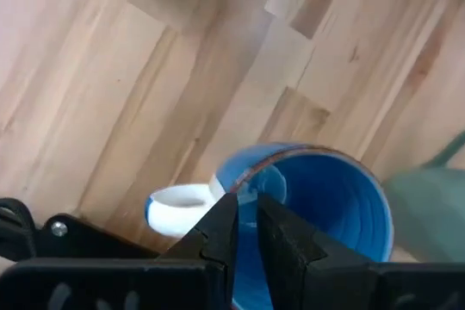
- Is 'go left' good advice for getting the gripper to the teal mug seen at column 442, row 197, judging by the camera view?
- No.
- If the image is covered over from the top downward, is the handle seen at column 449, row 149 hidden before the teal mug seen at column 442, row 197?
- Yes.
